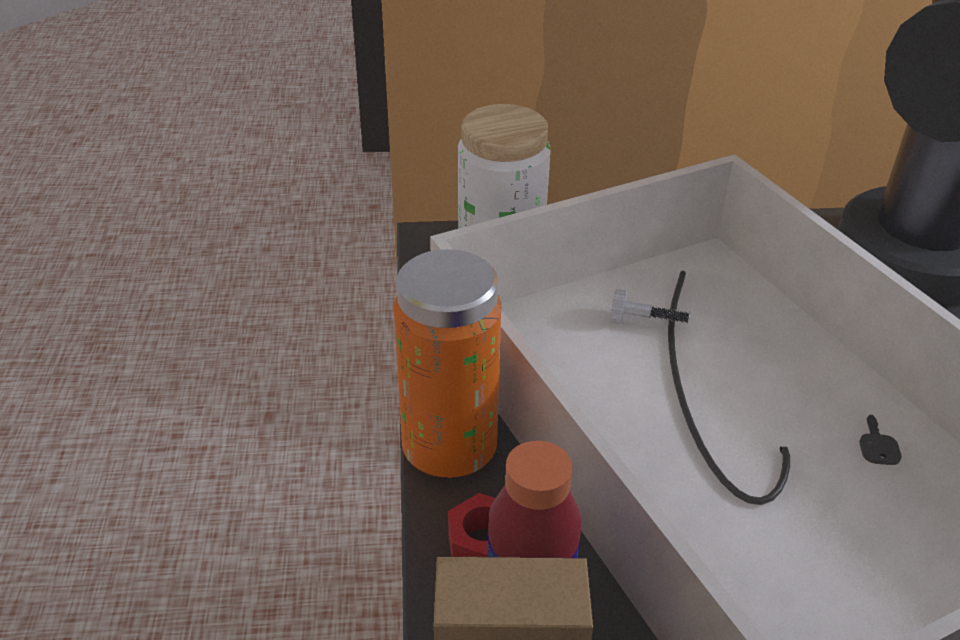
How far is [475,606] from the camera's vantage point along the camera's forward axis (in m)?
0.414

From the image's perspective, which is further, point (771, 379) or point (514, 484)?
point (771, 379)

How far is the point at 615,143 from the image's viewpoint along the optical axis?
1.135 m

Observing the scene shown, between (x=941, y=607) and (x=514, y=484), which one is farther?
(x=941, y=607)

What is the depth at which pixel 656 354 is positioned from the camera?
0.673 meters

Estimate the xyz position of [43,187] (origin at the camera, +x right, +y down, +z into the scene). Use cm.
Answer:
(-95.1, -28.9, 208.1)

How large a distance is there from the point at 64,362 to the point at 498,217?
1.209m

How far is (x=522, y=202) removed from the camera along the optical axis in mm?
697

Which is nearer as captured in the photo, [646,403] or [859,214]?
[646,403]

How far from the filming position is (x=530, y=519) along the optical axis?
43.5cm

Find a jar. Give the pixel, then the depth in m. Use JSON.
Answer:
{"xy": [502, 163], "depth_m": 0.678}

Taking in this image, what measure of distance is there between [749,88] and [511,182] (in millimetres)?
535

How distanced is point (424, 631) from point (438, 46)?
0.707m

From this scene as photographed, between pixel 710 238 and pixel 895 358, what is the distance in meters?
0.190

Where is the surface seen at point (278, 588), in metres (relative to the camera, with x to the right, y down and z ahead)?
(-0.276, 0.368, 1.308)

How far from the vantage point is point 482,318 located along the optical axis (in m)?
0.513

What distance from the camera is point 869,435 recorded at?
611 mm

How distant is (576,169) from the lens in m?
1.154
